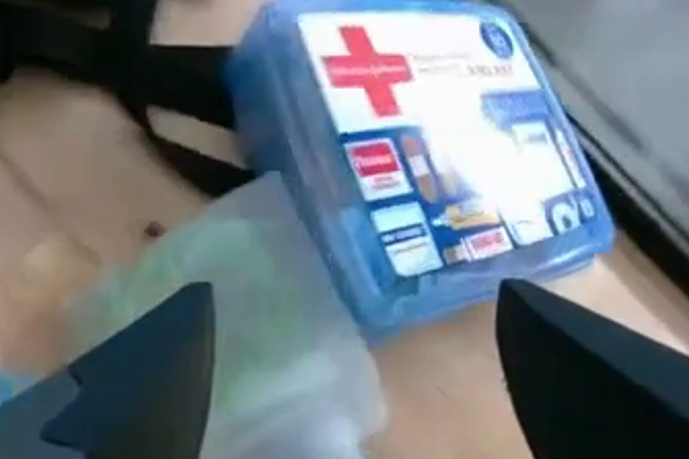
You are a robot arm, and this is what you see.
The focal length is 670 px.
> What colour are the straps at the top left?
The straps are black.
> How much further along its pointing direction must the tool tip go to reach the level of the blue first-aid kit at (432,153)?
15.0 cm or so.
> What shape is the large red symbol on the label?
A cross
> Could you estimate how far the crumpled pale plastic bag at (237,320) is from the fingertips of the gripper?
I estimate 12.7 cm.
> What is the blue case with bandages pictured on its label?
A first-aid kit
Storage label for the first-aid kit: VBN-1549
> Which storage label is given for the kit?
The kit's storage label is VBN-1549.
